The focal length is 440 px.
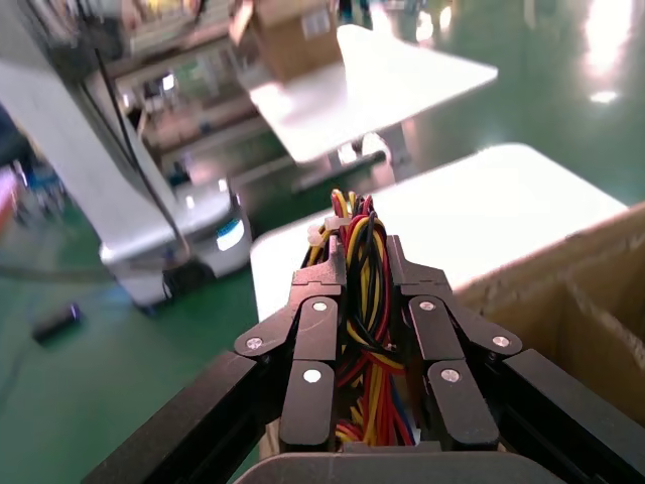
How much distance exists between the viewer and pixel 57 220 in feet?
10.320

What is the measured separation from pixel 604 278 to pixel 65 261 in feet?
9.488

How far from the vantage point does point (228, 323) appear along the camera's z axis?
1.765 metres

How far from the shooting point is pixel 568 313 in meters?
0.251

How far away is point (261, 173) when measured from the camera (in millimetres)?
2665

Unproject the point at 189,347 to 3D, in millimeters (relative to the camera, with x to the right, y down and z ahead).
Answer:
(-516, 411, 1724)

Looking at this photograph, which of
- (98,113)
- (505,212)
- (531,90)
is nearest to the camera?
(505,212)

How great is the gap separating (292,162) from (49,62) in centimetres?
144.7

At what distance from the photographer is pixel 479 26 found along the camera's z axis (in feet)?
12.137

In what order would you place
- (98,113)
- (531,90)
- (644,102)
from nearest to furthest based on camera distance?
(98,113), (644,102), (531,90)

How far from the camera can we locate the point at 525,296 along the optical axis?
0.247 m

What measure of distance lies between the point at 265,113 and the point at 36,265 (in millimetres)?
2035

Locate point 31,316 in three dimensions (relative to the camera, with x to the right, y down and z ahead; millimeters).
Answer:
(-1469, 375, 2244)

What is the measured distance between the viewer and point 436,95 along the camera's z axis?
116.8 centimetres

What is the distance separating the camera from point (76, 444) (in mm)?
1523

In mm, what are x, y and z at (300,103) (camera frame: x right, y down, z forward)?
(-69, -452, 1438)

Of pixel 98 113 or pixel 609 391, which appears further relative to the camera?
pixel 98 113

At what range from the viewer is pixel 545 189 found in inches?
28.74

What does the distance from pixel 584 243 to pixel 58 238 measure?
10.613 ft

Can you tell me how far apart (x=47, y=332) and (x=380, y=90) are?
183.0 centimetres

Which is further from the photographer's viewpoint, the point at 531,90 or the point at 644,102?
the point at 531,90

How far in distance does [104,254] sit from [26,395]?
2.119ft
